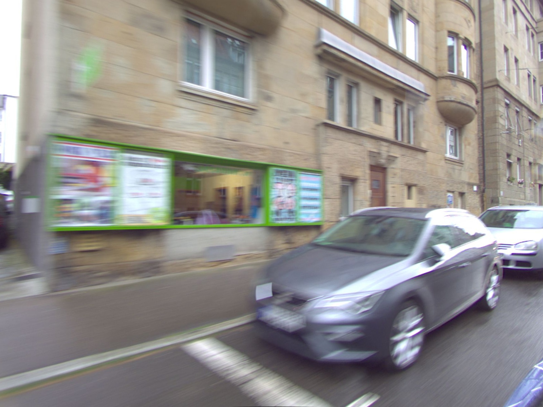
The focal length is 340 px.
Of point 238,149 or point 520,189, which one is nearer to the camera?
point 238,149

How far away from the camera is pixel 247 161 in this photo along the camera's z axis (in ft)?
24.7

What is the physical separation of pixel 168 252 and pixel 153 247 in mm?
303

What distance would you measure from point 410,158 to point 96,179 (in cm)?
1023

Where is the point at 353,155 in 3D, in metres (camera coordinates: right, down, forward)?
(2.41, -1.37, 9.85)

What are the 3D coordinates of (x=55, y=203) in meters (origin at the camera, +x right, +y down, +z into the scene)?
(-3.24, 0.00, 5.10)

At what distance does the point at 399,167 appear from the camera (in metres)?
11.5

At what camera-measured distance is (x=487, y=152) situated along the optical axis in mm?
19211

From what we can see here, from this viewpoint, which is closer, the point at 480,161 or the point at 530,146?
the point at 480,161

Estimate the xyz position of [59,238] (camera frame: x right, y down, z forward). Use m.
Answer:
(-3.28, 0.52, 5.26)

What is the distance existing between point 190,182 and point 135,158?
6.39 meters

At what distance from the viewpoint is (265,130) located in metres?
7.99

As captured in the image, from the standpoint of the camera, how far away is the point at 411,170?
476 inches

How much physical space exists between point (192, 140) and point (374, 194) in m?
6.67

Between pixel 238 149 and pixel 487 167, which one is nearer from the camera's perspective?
pixel 238 149

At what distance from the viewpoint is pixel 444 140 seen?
1424cm

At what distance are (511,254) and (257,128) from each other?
5.89m

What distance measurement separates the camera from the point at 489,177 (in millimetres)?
19141

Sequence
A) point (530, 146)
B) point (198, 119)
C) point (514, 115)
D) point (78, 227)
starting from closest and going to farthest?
point (78, 227) → point (198, 119) → point (514, 115) → point (530, 146)

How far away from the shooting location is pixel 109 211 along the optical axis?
5.58 metres

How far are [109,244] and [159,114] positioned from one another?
246 centimetres

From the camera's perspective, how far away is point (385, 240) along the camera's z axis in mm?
5150

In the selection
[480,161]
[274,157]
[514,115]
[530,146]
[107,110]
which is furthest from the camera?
[530,146]
